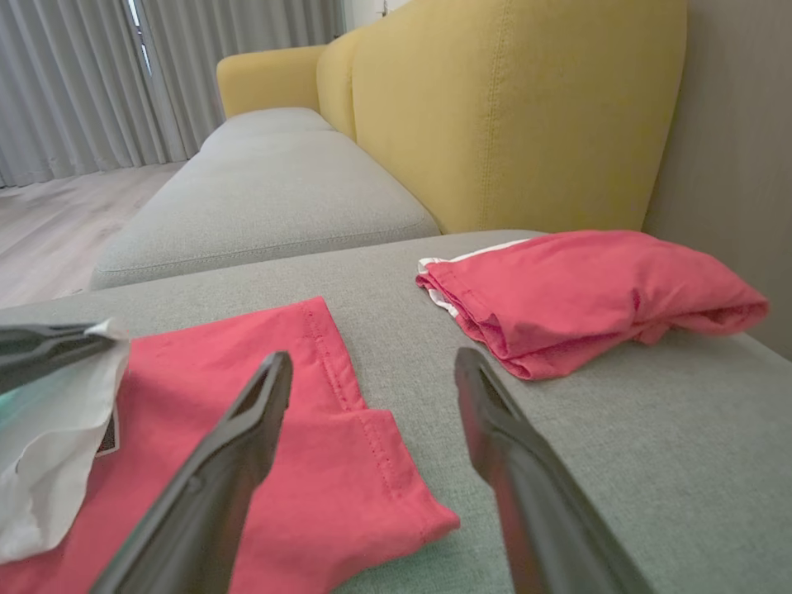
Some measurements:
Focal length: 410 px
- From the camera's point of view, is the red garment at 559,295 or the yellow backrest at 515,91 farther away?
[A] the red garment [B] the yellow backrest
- B
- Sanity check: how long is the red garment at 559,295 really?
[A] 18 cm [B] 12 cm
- A
